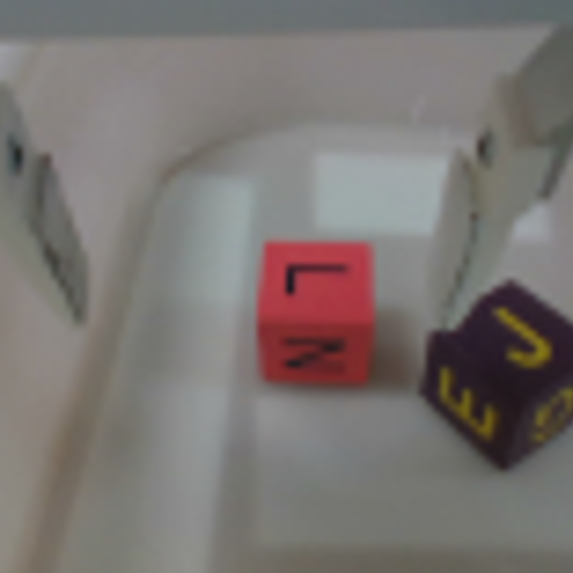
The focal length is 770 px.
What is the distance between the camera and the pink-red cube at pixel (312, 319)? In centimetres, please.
23.1 centimetres.
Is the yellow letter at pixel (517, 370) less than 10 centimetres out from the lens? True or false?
False.
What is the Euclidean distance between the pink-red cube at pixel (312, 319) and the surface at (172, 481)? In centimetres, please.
6.5 centimetres.
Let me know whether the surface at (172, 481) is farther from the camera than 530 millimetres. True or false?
False.
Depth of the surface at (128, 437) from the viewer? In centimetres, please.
24.6 centimetres.
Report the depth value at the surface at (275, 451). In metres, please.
0.242 metres.
